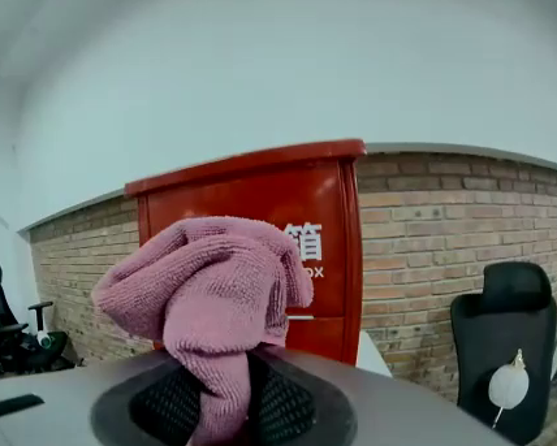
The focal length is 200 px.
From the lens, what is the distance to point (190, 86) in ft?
2.29

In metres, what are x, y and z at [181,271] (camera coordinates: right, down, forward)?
(-0.036, 0.018, 0.066)

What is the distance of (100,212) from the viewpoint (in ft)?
2.82

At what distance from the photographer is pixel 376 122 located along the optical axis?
2.104 feet

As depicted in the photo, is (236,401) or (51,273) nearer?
(236,401)

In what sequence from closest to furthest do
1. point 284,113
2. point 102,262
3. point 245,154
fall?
point 245,154
point 284,113
point 102,262

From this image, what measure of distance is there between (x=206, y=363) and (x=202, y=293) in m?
0.03

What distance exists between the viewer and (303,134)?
26.02 inches

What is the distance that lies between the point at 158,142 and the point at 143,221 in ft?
2.04

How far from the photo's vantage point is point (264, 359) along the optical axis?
0.236 feet

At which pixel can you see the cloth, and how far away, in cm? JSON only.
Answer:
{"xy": [207, 294], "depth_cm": 6.5}

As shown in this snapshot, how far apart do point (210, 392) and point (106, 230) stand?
1.24 m

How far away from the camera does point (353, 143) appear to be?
0.23 metres

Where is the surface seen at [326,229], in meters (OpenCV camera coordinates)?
(0.056, 0.007, 0.237)

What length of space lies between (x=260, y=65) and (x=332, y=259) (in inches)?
31.56

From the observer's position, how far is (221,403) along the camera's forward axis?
0.198ft

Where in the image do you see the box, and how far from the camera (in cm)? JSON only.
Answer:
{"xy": [318, 254], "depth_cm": 23.8}

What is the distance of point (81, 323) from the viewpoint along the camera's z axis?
2.821 ft

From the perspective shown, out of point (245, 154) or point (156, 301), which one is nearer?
point (156, 301)
